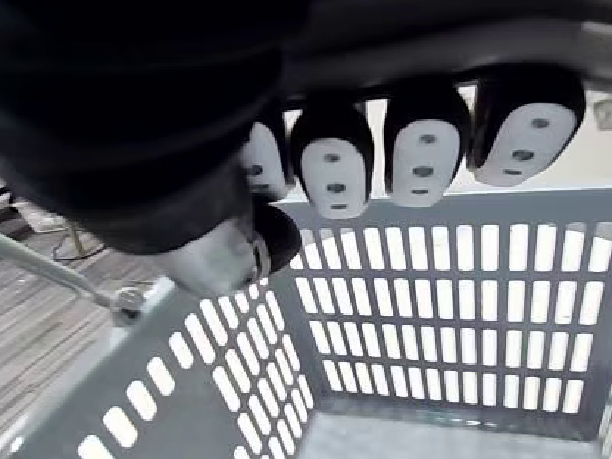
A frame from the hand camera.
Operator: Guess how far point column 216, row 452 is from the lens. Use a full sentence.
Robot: Point column 216, row 452 is at a depth of 26.1 centimetres.
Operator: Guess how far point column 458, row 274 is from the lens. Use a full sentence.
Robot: Point column 458, row 274 is at a depth of 27.9 centimetres.
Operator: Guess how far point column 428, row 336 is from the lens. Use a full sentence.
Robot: Point column 428, row 336 is at a depth of 31.6 centimetres.
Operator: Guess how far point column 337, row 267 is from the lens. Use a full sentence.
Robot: Point column 337, row 267 is at a depth of 30.9 centimetres.
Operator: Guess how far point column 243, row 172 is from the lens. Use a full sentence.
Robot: Point column 243, row 172 is at a depth of 8.2 centimetres.
